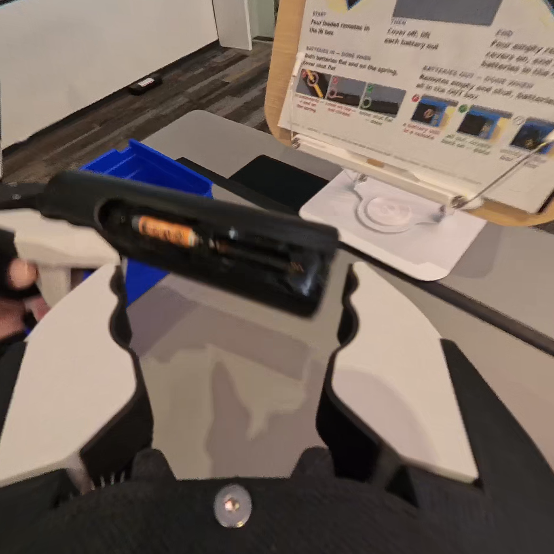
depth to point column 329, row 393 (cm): 7.4
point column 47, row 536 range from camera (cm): 4.3
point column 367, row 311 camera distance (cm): 10.0
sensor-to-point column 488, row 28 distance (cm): 28.1
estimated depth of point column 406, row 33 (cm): 31.3
